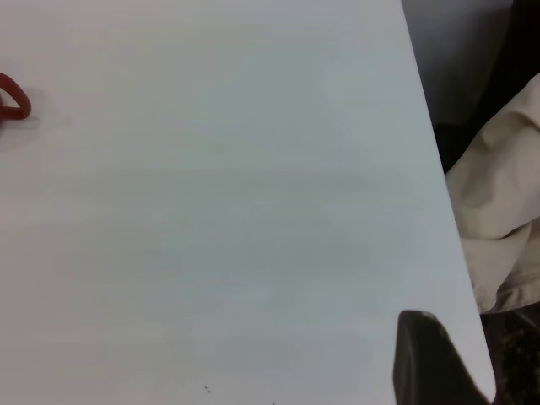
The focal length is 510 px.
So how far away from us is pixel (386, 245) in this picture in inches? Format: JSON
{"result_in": 20.4}
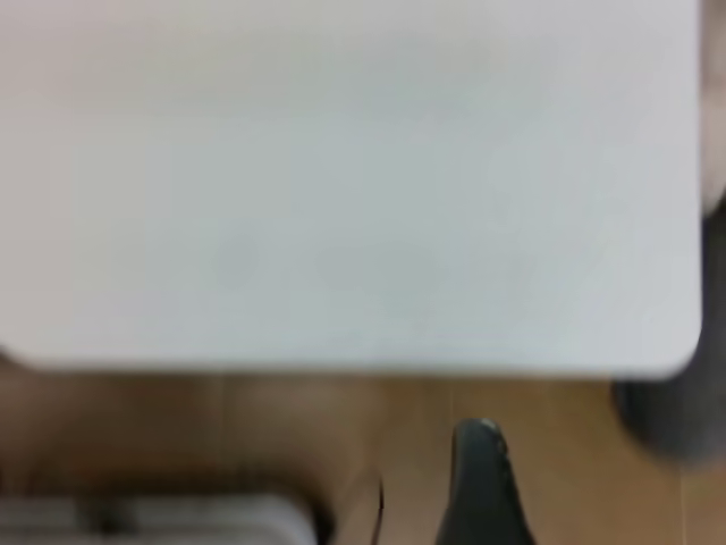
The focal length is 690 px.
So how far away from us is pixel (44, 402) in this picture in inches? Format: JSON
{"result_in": 17.9}
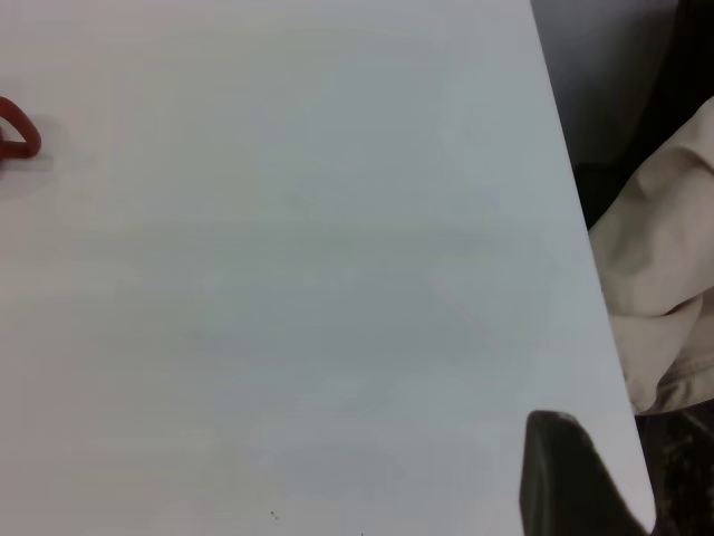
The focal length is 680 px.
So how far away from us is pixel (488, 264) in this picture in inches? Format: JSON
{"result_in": 21.4}
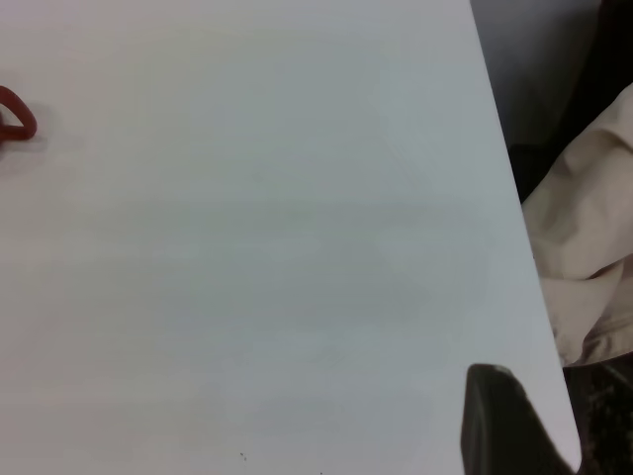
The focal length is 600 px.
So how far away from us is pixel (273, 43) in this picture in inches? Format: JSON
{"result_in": 25.3}
